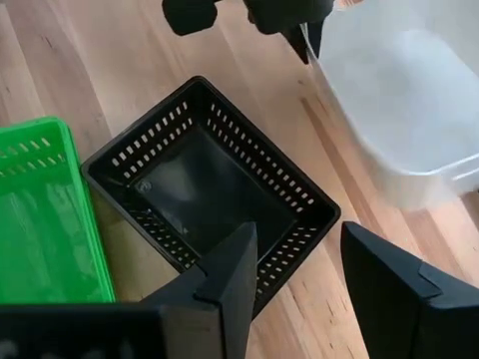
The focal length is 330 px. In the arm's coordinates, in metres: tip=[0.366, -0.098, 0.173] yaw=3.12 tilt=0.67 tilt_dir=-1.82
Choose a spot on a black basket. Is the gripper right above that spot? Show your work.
Black basket: pixel (212, 194)
Going straight down, the gripper lands at: (247, 261)
Error right in the picture ≈ -0.032 m
Error up in the picture ≈ 0.057 m
Picture right, in the arm's axes = (cos(yaw), sin(yaw)) = (cos(3.12), sin(3.12)) = (-1.000, 0.022)
Picture up, in the arm's axes = (-sin(yaw), cos(yaw)) = (-0.022, -1.000)
Move = error right × picture right + error up × picture up = -0.032 × (-1.000, 0.022) + 0.057 × (-0.022, -1.000) = (0.031, -0.058) m
New position = tip + move = (0.366, -0.098) + (0.031, -0.058) = (0.397, -0.156) m
Distance to move = √(0.031² + (-0.058)²) = 0.066 m
Lined up (within 0.02 m)? 0.066 ≥ 0.02, so no
